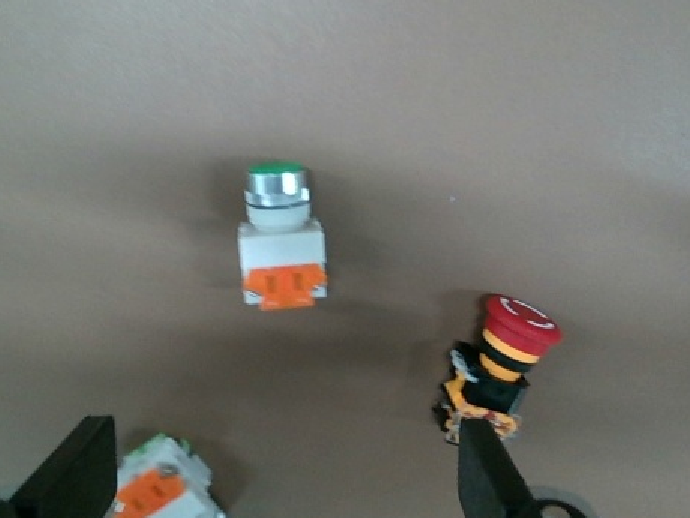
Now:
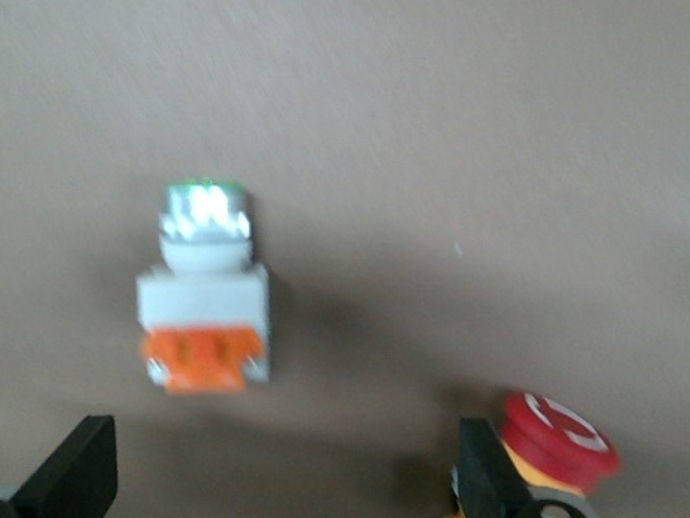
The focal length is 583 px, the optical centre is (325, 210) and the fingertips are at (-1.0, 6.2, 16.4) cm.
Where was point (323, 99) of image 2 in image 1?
[351, 94]
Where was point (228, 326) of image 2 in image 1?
[301, 264]
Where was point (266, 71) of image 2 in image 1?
[310, 75]
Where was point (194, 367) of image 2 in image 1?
[279, 292]
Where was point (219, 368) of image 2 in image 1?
[296, 292]
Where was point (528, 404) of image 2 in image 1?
[501, 302]
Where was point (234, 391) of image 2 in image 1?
[306, 305]
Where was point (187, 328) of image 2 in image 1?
[273, 267]
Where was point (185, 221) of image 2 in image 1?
[265, 193]
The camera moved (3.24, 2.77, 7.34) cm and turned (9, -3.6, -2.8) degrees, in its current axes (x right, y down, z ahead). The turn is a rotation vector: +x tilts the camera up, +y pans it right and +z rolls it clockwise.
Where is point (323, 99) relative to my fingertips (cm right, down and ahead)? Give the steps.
Match in image 1: (351, 94)
Lens distortion: small
With the camera's turn undone = (351, 94) rotated by (-9, 3.6, 2.8) degrees = (390, 189)
Disparity in y = 189 - 99 = 90 px
Pixels from centre = 189 - 210 = -21 px
Depth = (focal length × move down - pixels from centre × move ahead) / disparity = (583 × 2.77 - (-21) × 7.34) / 90 = (1614.91 - (-154.14)) / 90 = 1769.05 / 90 = 19.7 cm
Right of the camera = (x - centre x) × depth / focal length = (323 - 325) × 19.7 / 583 = -0.1 cm
Down from the camera = (y - centre y) × depth / focal length = (99 - 210) × 19.7 / 583 = -3.8 cm
Offset = (right, down, depth) - fingertips = (-0.1, -3.8, 19.7) - (-1.0, 6.2, 16.4) = (0.9, -10.0, 3.3) cm
Between the fingers? no
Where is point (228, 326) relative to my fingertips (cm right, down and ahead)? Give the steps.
Match in image 1: (301, 264)
Lens distortion: small
With the camera's turn undone = (301, 264) rotated by (-9, 3.6, 2.8) degrees = (333, 358)
Disparity in x = 333 - 228 = 105 px
Pixels from centre = 333 - 325 = 8 px
Depth = (focal length × move right - pixels from centre × move ahead) / disparity = (583 × 3.24 - 8 × 7.34) / 105 = (1888.92 - 58.72) / 105 = 1830.2 / 105 = 17.4 cm
Right of the camera = (x - centre x) × depth / focal length = (228 - 325) × 17.4 / 583 = -2.9 cm
Down from the camera = (y - centre y) × depth / focal length = (326 - 210) × 17.4 / 583 = 3.5 cm
Offset = (right, down, depth) - fingertips = (-2.9, 3.5, 17.4) - (-1.0, 6.2, 16.4) = (-1.9, -2.7, 1.0) cm
Between the fingers? no
